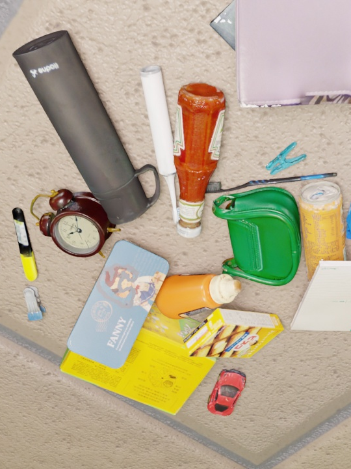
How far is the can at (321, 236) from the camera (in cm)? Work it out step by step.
Edge pixels: (304, 185), (311, 278)
Real size across the line of sight ~ 12.8 cm
Size in the image = sqrt((311 - 304)**2 + (278 - 185)**2) = 93 px
Focal length ~ 600 px
Distance = focal length * real size / size in the image = 600 * 12.8 / 93 = 82.6 cm
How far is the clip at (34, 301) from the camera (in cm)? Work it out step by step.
Edge pixels: (31, 285), (37, 320)
Real size across the line of sight ~ 5.6 cm
Size in the image = sqrt((37 - 31)**2 + (320 - 285)**2) = 36 px
Distance = focal length * real size / size in the image = 600 * 5.6 / 36 = 93.3 cm
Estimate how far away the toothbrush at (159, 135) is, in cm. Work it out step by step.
Edge pixels: (149, 65), (177, 223)
Real size across the line of sight ~ 20.9 cm
Size in the image = sqrt((177 - 149)**2 + (223 - 65)**2) = 160 px
Distance = focal length * real size / size in the image = 600 * 20.9 / 160 = 78.4 cm
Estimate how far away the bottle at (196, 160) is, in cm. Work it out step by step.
Edge pixels: (203, 82), (189, 237)
Real size across the line of sight ~ 20.0 cm
Size in the image = sqrt((203 - 189)**2 + (237 - 82)**2) = 156 px
Distance = focal length * real size / size in the image = 600 * 20.0 / 156 = 76.9 cm
